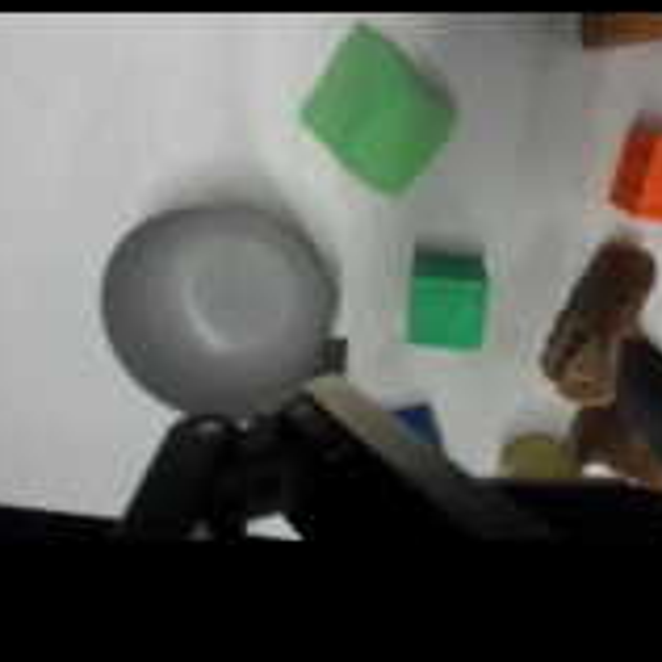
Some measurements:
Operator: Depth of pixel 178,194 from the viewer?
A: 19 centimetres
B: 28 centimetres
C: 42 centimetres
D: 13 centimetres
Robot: C
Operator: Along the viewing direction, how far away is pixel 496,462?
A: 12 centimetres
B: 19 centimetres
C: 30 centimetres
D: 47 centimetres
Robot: D
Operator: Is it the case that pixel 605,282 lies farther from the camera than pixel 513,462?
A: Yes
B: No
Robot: B
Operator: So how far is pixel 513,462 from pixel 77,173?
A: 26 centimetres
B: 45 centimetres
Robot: B
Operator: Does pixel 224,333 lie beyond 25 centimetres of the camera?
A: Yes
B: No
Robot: A
